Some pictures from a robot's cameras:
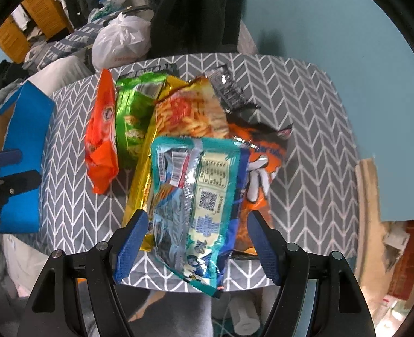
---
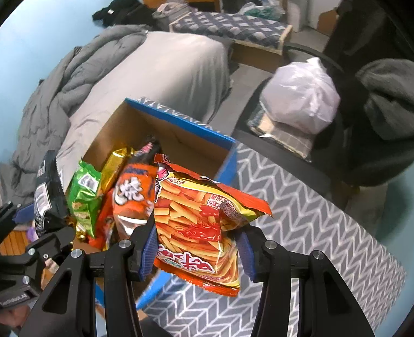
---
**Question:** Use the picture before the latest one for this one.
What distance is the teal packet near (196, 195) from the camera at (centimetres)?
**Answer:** roughly 13.9 centimetres

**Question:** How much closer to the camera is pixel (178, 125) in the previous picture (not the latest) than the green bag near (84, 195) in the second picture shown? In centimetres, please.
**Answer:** 7.1 centimetres

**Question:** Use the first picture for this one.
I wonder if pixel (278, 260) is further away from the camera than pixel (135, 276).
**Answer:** no

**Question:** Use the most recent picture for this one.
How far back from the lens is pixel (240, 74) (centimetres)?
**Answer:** roughly 129.5 centimetres

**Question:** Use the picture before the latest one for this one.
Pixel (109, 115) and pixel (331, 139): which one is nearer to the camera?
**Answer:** pixel (109, 115)

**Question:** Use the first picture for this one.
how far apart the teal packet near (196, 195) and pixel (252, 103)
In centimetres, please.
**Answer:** roughly 13.8 centimetres

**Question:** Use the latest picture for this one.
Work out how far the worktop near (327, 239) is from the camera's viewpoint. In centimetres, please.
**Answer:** roughly 22.7 centimetres

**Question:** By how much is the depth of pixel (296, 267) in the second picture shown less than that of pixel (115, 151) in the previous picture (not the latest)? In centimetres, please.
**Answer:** 11.5 centimetres

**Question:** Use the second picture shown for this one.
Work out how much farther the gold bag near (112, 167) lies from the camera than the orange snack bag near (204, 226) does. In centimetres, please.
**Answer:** roughly 19.3 centimetres

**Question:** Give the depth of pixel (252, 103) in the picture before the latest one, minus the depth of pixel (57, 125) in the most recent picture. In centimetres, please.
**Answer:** -57.2 centimetres

